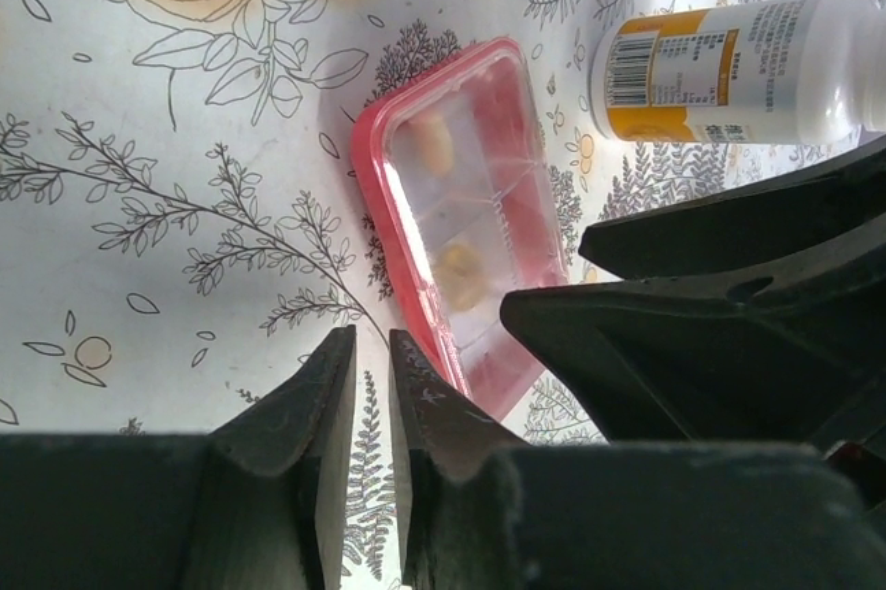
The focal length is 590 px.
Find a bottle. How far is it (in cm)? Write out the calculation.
Location: (804, 69)
Edges: (773, 0), (773, 143)
Span in pixels = 143 - 0 = 143 px
Actual span ≈ 4.7 cm
Distance = focal length * actual span / span in pixels = 590 * 4.7 / 143 = 19.4 cm
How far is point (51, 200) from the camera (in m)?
0.12
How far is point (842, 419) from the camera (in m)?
0.10
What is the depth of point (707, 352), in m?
0.13
